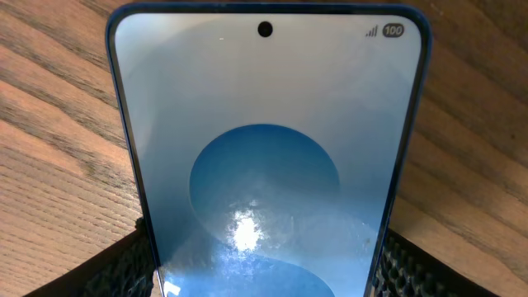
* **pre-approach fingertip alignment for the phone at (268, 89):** 0.002 m right, 0.057 m up
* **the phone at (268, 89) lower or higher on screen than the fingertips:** higher
